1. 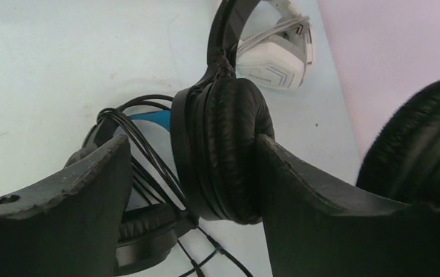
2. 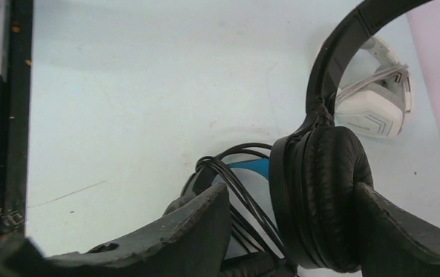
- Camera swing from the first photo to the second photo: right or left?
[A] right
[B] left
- B
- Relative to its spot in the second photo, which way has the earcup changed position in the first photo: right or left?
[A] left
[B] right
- A
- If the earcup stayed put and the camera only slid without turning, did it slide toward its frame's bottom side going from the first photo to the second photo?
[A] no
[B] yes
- A
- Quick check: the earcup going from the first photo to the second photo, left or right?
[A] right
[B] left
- A
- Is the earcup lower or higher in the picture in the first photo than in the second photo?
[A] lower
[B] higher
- B
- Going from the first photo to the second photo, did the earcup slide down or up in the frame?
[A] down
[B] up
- A
